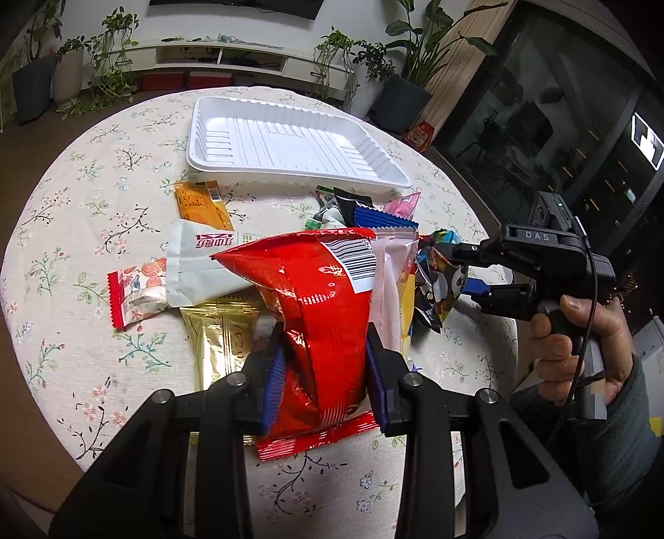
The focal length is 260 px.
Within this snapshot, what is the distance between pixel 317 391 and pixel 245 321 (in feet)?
0.234

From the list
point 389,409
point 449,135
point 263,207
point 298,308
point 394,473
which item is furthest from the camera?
point 449,135

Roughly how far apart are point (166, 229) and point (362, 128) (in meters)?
0.346

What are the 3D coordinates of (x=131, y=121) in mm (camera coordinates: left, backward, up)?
(269, -240, 204)

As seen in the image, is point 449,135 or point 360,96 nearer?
point 360,96

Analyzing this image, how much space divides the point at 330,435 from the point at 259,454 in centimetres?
3.8

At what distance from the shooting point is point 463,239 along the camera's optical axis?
0.345 m

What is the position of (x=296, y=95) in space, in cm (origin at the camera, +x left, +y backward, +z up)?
(5.6, -46.0, 36.6)

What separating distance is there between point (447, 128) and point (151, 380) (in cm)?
307.6

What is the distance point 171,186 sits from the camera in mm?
200

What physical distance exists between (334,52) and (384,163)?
1820 mm

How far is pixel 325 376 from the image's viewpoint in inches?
3.68

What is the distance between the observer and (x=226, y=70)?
135.5 cm

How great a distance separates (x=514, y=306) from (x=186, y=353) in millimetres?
278

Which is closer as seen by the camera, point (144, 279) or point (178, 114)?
point (144, 279)

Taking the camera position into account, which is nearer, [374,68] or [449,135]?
[374,68]

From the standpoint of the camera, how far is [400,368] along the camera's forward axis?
8.3 centimetres

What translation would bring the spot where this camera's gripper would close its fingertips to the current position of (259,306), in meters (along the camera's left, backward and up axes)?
(0.039, -0.025, 0.010)

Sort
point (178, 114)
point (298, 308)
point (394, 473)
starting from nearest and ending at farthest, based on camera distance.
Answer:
point (298, 308) → point (394, 473) → point (178, 114)

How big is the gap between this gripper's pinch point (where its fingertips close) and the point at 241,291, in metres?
0.060

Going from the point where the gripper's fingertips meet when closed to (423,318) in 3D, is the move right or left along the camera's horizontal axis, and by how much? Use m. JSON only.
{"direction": "right", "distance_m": 0.078}

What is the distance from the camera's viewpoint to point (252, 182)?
0.229 metres

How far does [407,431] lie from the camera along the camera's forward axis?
0.209 feet

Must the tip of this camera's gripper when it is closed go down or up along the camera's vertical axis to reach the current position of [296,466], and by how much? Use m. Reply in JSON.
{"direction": "down", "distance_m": 0.075}

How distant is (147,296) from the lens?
126 millimetres

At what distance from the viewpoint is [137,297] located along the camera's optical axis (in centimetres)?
12.3

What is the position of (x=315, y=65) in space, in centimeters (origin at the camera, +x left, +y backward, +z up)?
(5.6, -146.6, 148.5)
